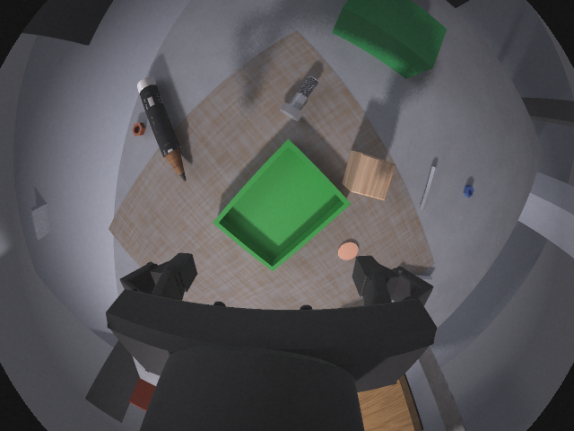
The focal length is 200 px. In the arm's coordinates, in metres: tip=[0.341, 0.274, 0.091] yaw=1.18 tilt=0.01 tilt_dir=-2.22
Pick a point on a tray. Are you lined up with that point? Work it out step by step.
Tray: pixel (282, 207)
Spot straight below the gripper: (278, 225)
Offset right in the picture ≈ 0.004 m
Offset up in the picture ≈ 0.017 m
Picture right, in the arm's axes = (cos(yaw), sin(yaw)) = (cos(1.18), sin(1.18)) = (0.381, 0.925)
Picture up, in the arm's axes = (-sin(yaw), cos(yaw)) = (-0.925, 0.381)
Move = offset right × picture right + offset up × picture up = 0.004 × (0.381, 0.925) + 0.017 × (-0.925, 0.381) = (-0.014, 0.010) m
Target = tip + move = (0.341, 0.274) + (-0.014, 0.010) = (0.327, 0.284) m
Distance to move = √((-0.014)² + 0.010²) = 0.017 m
Lined up (within 0.02 m)? 0.017 < 0.02, so yes
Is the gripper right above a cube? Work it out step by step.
Cube: pixel (368, 175)
Spot straight below the gripper: (278, 225)
Offset right in the picture ≈ 0.069 m
Offset up in the picture ≈ 0.053 m
Picture right, in the arm's axes = (cos(yaw), sin(yaw)) = (cos(1.18), sin(1.18)) = (0.381, 0.925)
Picture up, in the arm's axes = (-sin(yaw), cos(yaw)) = (-0.925, 0.381)
Move = offset right × picture right + offset up × picture up = 0.069 × (0.381, 0.925) + 0.053 × (-0.925, 0.381) = (-0.023, 0.084) m
Target = tip + move = (0.341, 0.274) + (-0.023, 0.084) = (0.318, 0.358) m
Distance to move = √((-0.023)² + 0.084²) = 0.087 m
Lined up (within 0.02 m)? 0.087 ≥ 0.02, so no
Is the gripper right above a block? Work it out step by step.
Block: pixel (393, 33)
Spot straight below the gripper: (278, 225)
Offset right in the picture ≈ 0.083 m
Offset up in the picture ≈ 0.164 m
Picture right, in the arm's axes = (cos(yaw), sin(yaw)) = (cos(1.18), sin(1.18)) = (0.381, 0.925)
Picture up, in the arm's axes = (-sin(yaw), cos(yaw)) = (-0.925, 0.381)
Move = offset right × picture right + offset up × picture up = 0.083 × (0.381, 0.925) + 0.164 × (-0.925, 0.381) = (-0.120, 0.139) m
Target = tip + move = (0.341, 0.274) + (-0.120, 0.139) = (0.221, 0.413) m
Distance to move = √((-0.120)² + 0.139²) = 0.184 m
Lined up (within 0.02 m)? 0.184 ≥ 0.02, so no
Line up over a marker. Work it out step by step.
Marker: pixel (160, 124)
Spot straight below the gripper: (278, 225)
Offset right in the picture ≈ -0.100 m
Offset up in the picture ≈ 0.098 m
Picture right, in the arm's axes = (cos(yaw), sin(yaw)) = (cos(1.18), sin(1.18)) = (0.381, 0.925)
Picture up, in the arm's axes = (-sin(yaw), cos(yaw)) = (-0.925, 0.381)
Move = offset right × picture right + offset up × picture up = -0.100 × (0.381, 0.925) + 0.098 × (-0.925, 0.381) = (-0.129, -0.055) m
Target = tip + move = (0.341, 0.274) + (-0.129, -0.055) = (0.212, 0.219) m
Distance to move = √((-0.129)² + (-0.055)²) = 0.140 m
Lined up before the move (within 0.02 m)? 0.140 ≥ 0.02, so no
